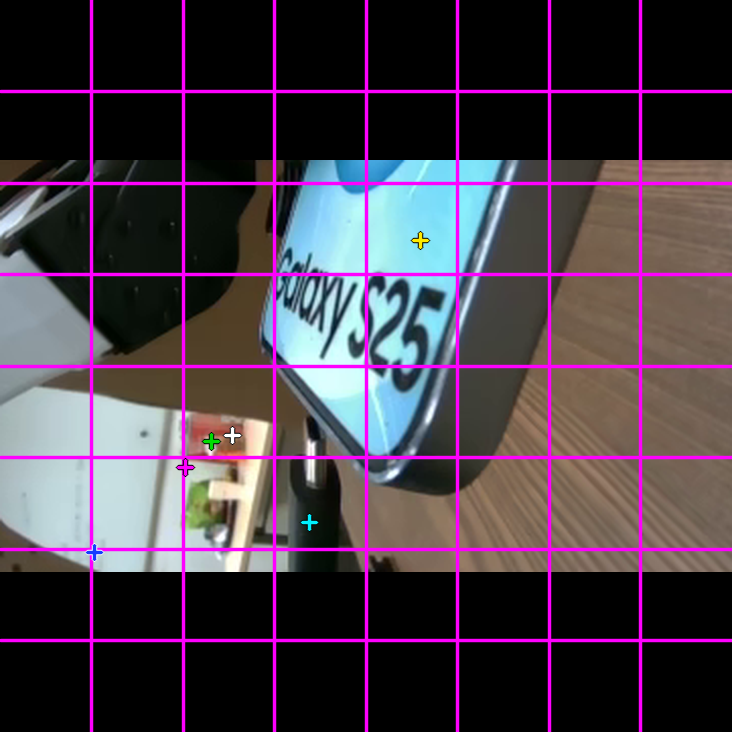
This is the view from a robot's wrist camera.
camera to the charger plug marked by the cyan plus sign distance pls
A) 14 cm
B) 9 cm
B

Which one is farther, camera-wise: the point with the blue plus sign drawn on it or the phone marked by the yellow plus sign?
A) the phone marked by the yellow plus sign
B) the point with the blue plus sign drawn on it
B

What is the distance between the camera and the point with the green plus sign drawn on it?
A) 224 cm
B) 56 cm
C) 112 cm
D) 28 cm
A

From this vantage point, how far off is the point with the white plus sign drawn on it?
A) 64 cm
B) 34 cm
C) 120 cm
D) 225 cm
D

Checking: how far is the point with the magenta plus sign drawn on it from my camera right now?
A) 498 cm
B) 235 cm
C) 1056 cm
B

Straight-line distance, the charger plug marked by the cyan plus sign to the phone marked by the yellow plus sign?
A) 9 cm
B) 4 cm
B

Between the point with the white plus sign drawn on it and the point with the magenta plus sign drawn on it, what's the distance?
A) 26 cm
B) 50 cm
A

